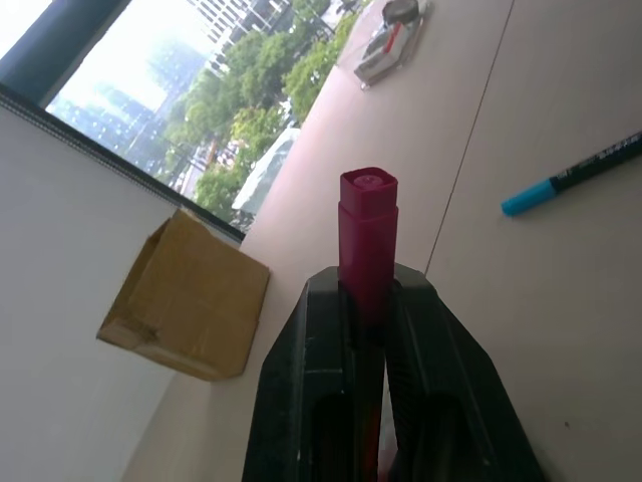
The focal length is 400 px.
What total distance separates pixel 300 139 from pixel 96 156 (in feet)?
1.346

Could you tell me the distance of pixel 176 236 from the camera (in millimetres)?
415

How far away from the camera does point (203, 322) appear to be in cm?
40.3

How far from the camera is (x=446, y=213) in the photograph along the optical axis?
299 mm

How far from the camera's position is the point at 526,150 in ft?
0.893

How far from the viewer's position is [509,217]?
0.252 m

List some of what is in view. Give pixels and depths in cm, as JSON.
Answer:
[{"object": "pink pen", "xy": [368, 201], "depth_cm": 7.2}]

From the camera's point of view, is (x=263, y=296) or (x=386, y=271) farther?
(x=263, y=296)

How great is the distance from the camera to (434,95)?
16.04 inches

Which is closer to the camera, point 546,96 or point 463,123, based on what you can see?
point 546,96

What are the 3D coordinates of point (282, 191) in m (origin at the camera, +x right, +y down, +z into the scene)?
(-0.061, -0.081, 0.621)

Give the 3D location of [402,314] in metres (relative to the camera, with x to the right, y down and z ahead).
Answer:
(0.014, 0.013, 0.070)

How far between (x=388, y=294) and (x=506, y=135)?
26.6cm

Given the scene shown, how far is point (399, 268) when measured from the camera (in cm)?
8.4

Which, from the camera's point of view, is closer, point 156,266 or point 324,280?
point 324,280

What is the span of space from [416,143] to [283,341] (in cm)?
34.9

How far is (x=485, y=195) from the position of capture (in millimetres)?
279

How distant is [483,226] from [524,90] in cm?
12.6
